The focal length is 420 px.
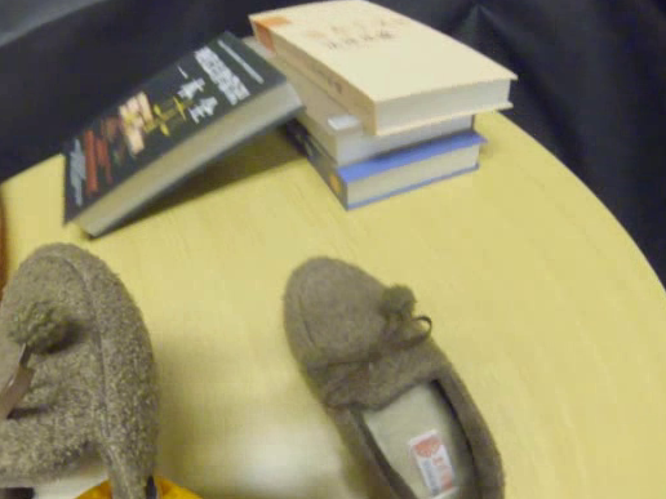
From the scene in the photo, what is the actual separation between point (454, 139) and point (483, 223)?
9.2cm

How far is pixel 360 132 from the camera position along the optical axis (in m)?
0.342

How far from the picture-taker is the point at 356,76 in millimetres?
327

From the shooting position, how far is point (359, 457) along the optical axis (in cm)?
24.0

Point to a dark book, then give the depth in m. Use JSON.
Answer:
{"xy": [168, 129], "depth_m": 0.354}

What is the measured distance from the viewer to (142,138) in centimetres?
36.0

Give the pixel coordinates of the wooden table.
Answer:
[555,290]

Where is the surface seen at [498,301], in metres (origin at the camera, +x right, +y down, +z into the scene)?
(0.143, 0.041, 0.323)

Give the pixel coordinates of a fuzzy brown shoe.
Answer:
(71, 368)

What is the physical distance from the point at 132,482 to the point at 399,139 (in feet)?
1.147

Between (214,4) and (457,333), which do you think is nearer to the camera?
(457,333)

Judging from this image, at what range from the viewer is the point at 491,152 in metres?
0.456

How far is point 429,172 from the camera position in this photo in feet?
1.291

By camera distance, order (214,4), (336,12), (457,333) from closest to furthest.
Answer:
(457,333), (336,12), (214,4)

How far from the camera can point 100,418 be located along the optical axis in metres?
0.104

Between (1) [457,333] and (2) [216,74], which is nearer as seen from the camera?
(1) [457,333]

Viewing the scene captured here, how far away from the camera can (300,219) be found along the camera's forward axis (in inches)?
15.10

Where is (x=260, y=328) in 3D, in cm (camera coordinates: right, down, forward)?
(-5.4, 6.8, 30.6)

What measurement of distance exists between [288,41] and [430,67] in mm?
148

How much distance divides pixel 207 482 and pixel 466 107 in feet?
1.287
